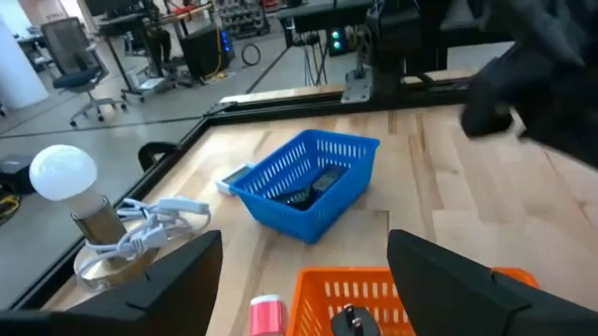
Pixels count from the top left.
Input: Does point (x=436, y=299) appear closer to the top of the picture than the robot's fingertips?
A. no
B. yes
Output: A
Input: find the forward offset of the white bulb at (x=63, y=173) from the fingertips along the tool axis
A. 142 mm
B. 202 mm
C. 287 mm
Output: B
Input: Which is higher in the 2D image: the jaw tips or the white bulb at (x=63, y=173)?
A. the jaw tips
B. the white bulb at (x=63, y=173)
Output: B
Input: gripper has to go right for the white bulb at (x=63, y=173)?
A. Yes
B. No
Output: B
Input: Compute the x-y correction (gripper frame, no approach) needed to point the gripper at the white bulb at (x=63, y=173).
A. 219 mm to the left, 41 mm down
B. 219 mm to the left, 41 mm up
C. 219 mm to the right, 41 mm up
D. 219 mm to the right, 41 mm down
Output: A
